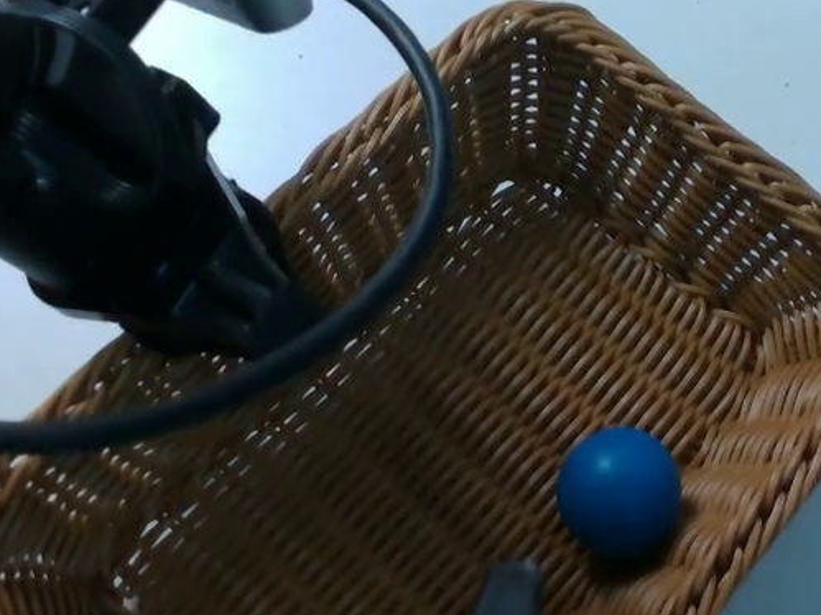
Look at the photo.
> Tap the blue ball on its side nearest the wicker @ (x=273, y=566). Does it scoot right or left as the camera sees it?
right
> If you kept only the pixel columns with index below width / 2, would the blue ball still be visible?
no
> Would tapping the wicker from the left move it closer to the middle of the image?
yes
